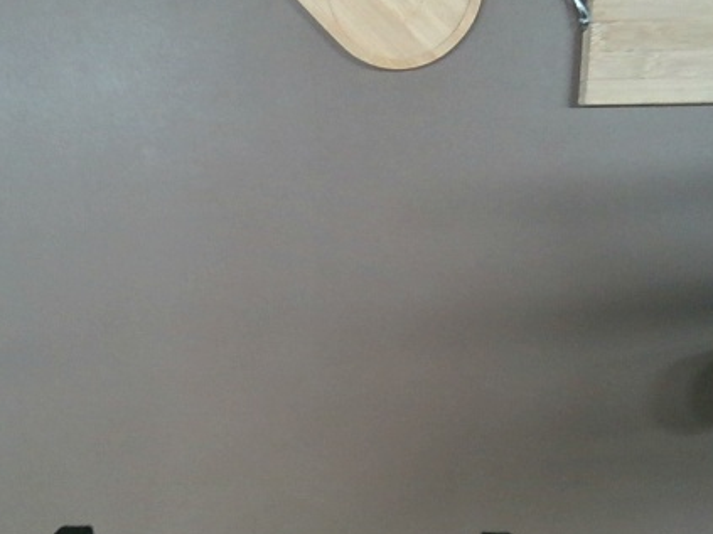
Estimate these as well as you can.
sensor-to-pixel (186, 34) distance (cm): 56
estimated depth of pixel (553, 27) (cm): 58
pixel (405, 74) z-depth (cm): 58
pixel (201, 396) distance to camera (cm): 63
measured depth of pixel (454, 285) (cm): 62
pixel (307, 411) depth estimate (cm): 63
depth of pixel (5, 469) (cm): 63
